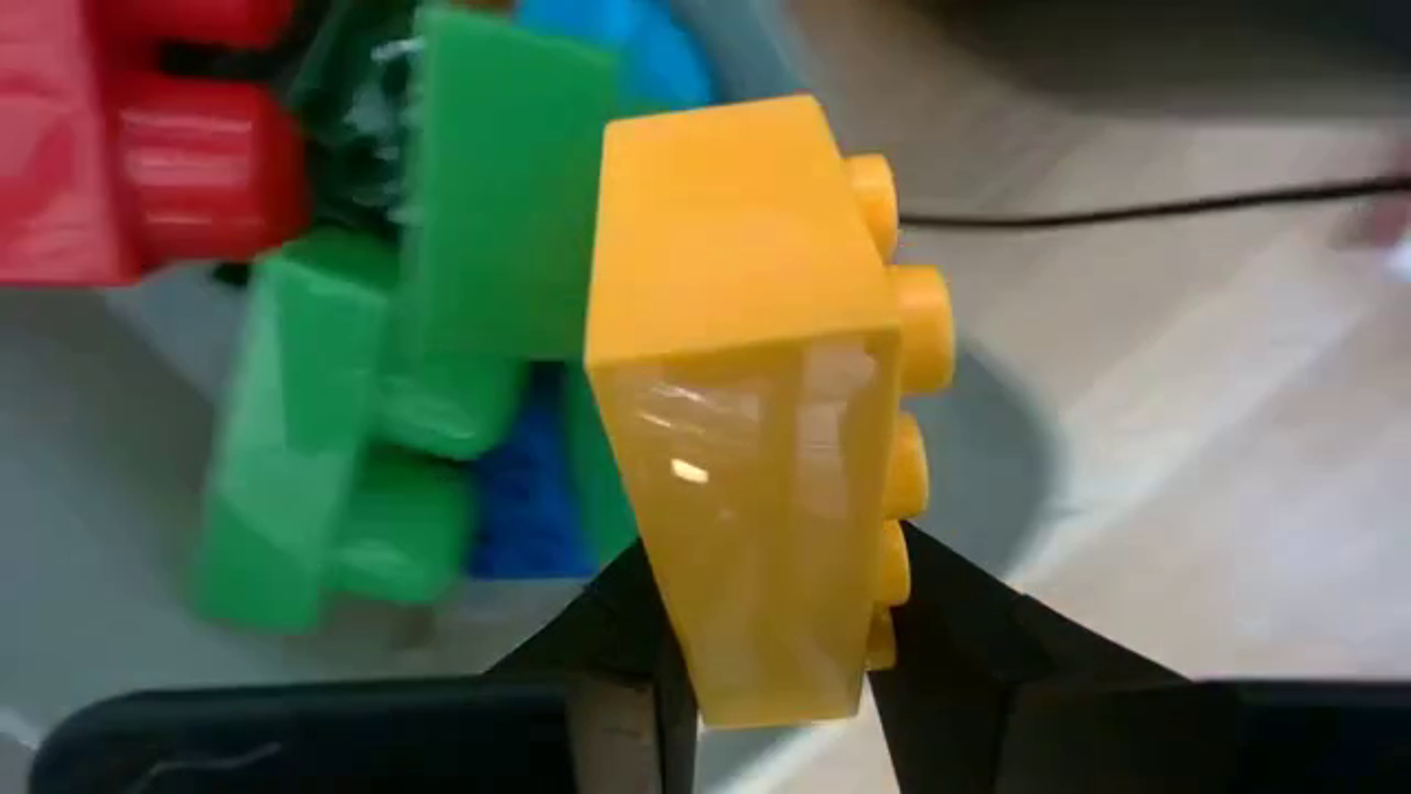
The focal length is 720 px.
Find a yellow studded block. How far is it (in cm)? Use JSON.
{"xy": [739, 420], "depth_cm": 5.8}
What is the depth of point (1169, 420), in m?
0.226
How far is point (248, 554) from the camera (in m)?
0.111
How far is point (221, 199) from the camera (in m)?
0.095
